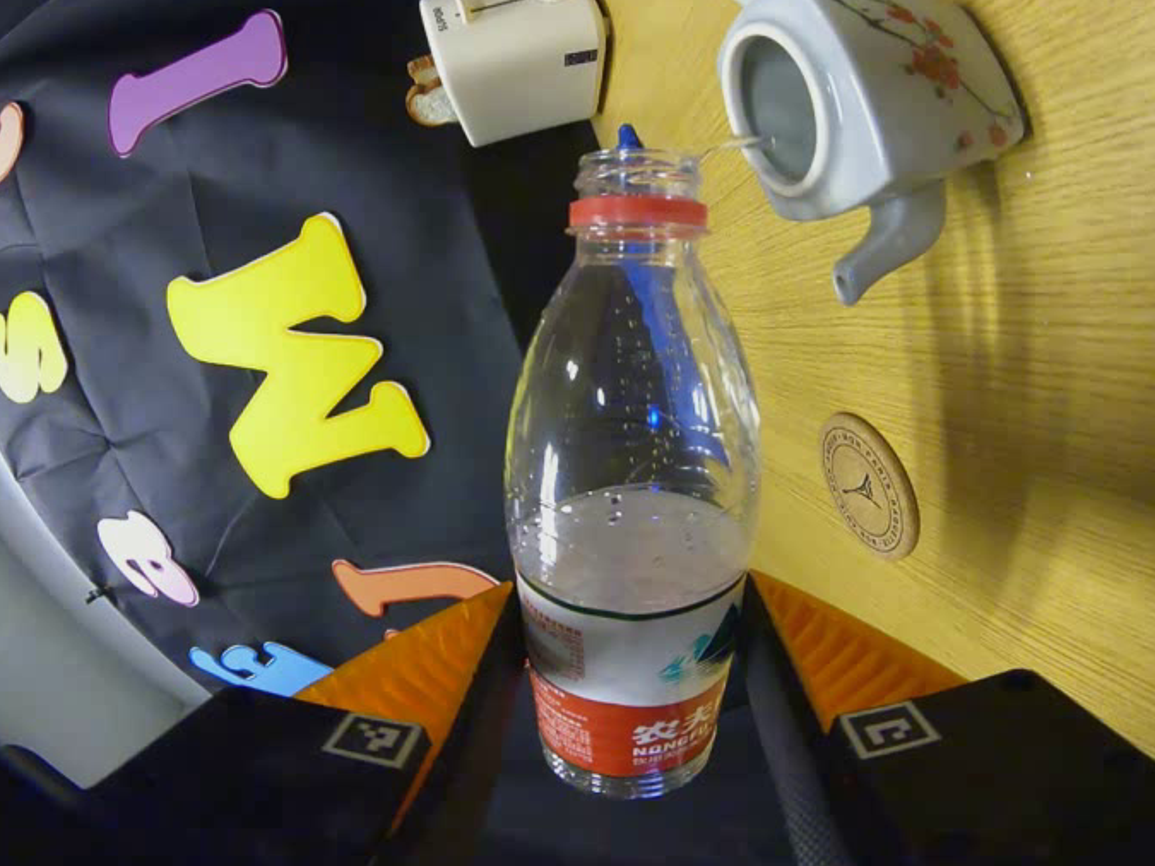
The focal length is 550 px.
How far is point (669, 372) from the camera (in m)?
0.102
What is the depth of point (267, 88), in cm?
52.6
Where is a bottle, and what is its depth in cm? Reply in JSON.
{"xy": [633, 415], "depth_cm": 10.0}
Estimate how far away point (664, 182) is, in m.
0.106
